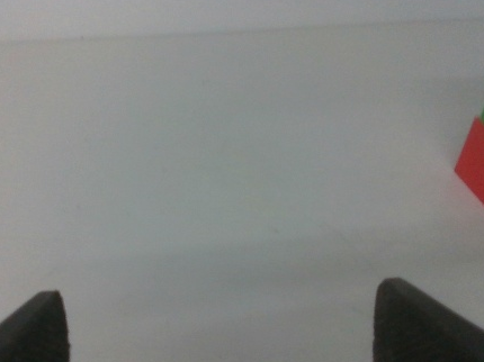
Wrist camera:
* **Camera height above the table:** 0.249 m
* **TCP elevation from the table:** 0.148 m
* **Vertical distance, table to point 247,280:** 0.000 m
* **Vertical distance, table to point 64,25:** 0.023 m
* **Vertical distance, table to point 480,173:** 0.020 m
